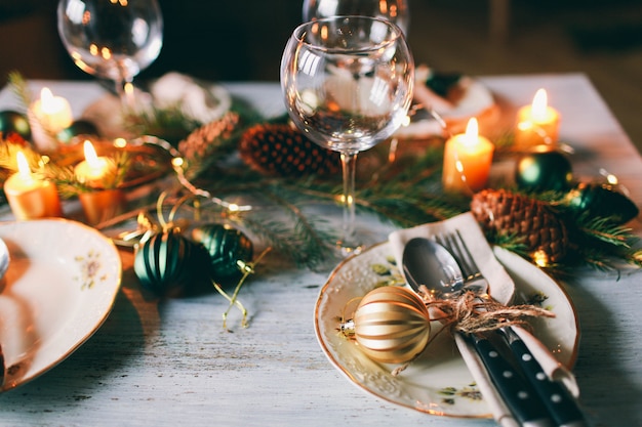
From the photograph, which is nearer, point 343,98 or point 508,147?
point 343,98

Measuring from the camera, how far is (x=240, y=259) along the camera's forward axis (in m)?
0.60

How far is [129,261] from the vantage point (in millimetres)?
660

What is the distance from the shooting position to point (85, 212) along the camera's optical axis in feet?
2.44

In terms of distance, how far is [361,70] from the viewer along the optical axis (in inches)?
23.1

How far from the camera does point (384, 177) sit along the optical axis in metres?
0.79

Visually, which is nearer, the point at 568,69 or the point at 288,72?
the point at 288,72

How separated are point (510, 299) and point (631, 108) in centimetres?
220

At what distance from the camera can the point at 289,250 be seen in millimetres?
655

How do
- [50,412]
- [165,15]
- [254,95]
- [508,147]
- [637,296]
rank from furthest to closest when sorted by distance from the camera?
[165,15], [254,95], [508,147], [637,296], [50,412]

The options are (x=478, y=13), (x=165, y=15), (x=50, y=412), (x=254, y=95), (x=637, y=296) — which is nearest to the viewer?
(x=50, y=412)

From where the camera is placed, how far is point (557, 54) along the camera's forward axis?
9.46 feet

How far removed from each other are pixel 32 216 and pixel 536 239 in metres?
0.61

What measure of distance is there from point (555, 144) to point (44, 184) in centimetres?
71

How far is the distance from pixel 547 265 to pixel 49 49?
1.73 m

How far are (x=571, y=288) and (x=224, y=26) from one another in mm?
2338

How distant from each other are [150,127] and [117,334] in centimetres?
43

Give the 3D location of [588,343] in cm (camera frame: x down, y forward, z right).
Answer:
(12, 52, 25)

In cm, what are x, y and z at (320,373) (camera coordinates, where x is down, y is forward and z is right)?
(14, 51, 0)

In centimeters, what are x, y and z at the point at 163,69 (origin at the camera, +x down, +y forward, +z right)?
(-56, 215, -60)

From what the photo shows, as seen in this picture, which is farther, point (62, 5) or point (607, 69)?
point (607, 69)

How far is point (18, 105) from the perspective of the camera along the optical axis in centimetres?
102

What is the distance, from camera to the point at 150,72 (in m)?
2.05
